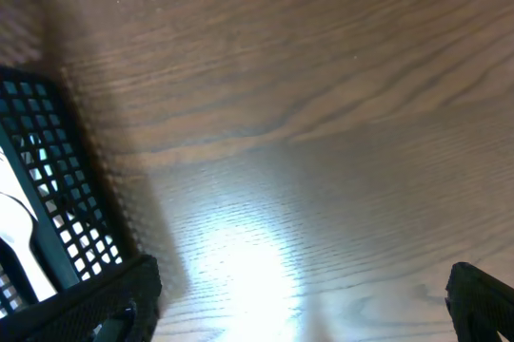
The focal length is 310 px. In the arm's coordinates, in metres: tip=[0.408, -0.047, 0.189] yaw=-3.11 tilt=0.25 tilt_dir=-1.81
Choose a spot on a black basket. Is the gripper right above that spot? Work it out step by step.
Black basket: at (80, 241)
Spot straight below the gripper: (287, 166)
Gap right in the image ~ -0.170 m
Gap up in the image ~ -0.054 m
Image right, in the arm's axes = (cos(yaw), sin(yaw)) = (cos(-3.11), sin(-3.11)) = (-1.000, -0.032)
Image up, in the arm's axes = (-sin(yaw), cos(yaw)) = (0.032, -1.000)
Move = gap right * image right + gap up * image up = -0.170 * (-1.000, -0.032) + (-0.054) * (0.032, -1.000) = (0.168, 0.059) m
Goal = tip + move = (0.408, -0.047) + (0.168, 0.059) = (0.576, 0.012) m
Length of the move = sqrt(0.168**2 + 0.059**2) = 0.178 m
Lined up (within 0.02 m)? 0.178 >= 0.02, so no
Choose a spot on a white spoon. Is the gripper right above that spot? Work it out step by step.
White spoon: at (14, 217)
Spot straight below the gripper: (287, 166)
Gap right in the image ~ -0.252 m
Gap up in the image ~ -0.046 m
Image right, in the arm's axes = (cos(yaw), sin(yaw)) = (cos(-3.11), sin(-3.11)) = (-1.000, -0.032)
Image up, in the arm's axes = (-sin(yaw), cos(yaw)) = (0.032, -1.000)
Move = gap right * image right + gap up * image up = -0.252 * (-1.000, -0.032) + (-0.046) * (0.032, -1.000) = (0.251, 0.054) m
Goal = tip + move = (0.408, -0.047) + (0.251, 0.054) = (0.659, 0.007) m
Length of the move = sqrt(0.251**2 + 0.054**2) = 0.257 m
Lined up (within 0.02 m)? 0.257 >= 0.02, so no
